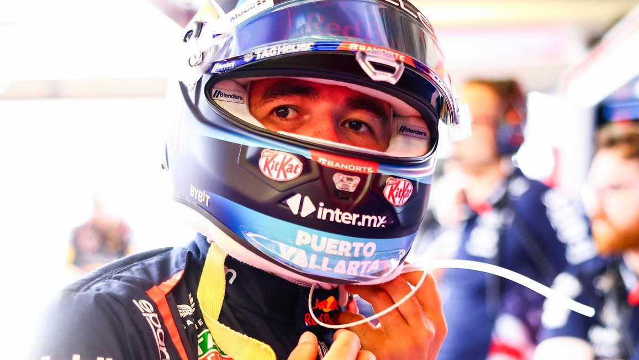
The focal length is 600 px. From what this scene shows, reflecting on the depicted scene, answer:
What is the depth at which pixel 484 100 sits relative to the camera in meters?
3.00

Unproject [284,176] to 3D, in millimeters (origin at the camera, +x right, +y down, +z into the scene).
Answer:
(-55, -5, 948)

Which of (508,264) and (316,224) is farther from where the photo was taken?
(508,264)

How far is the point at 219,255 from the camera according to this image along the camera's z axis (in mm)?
1009

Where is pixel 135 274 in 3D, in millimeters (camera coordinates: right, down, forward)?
(-288, 148, 930)

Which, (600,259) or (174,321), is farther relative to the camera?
(600,259)

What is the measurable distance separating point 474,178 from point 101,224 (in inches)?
134

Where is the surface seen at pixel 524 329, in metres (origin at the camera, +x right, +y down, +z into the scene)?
(0.99, 0.72, 2.89)

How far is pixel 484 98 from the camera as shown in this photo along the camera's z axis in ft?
9.85

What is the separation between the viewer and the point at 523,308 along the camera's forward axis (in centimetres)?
287

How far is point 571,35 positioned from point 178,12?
154 inches

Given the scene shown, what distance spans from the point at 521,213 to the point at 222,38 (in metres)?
2.24

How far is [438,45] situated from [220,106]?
43 cm

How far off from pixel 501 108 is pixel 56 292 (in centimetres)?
256

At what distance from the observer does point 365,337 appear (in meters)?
1.06

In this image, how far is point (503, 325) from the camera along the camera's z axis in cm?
289

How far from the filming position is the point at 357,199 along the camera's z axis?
38.2 inches

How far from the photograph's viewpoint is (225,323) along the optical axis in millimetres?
948

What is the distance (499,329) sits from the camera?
2.90 meters

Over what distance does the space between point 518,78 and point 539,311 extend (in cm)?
387

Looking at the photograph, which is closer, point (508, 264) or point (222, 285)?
point (222, 285)

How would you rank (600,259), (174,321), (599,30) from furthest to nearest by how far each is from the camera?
(599,30) > (600,259) > (174,321)

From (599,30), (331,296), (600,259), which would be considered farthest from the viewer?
(599,30)
